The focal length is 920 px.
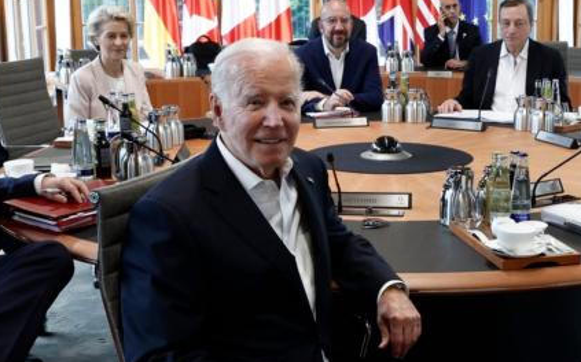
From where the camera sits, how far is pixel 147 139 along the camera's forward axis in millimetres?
3190

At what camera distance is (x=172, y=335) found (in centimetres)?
169

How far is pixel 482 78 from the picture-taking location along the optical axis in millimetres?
4817

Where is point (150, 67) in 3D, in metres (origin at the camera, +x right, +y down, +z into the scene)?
(-1.17, -0.96, 7.92)

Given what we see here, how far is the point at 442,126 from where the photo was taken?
4101mm

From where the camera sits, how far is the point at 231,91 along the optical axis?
1863mm

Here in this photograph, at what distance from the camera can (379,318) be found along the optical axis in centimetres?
195

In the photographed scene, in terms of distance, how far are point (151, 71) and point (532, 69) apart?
3.45m

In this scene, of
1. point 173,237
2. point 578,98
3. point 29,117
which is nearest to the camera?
point 173,237

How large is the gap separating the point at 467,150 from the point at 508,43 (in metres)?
1.35

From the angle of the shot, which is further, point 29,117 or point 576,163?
point 29,117

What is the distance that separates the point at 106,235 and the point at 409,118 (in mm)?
2626

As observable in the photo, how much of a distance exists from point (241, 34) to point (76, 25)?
68.8 inches

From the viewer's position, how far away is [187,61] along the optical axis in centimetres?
695

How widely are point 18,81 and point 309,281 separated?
10.4 ft

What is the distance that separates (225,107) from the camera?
73.9 inches

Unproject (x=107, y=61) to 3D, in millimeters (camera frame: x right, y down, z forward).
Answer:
(-826, -548, 4289)

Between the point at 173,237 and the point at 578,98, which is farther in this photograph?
the point at 578,98

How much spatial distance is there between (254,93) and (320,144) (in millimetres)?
1890

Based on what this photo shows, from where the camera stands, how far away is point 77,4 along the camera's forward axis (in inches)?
374

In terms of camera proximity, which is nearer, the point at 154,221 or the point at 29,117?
the point at 154,221

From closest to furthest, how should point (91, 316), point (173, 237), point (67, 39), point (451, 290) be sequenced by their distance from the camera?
point (173, 237) < point (451, 290) < point (91, 316) < point (67, 39)

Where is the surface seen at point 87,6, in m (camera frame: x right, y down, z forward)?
(-2.05, -1.78, 9.59)
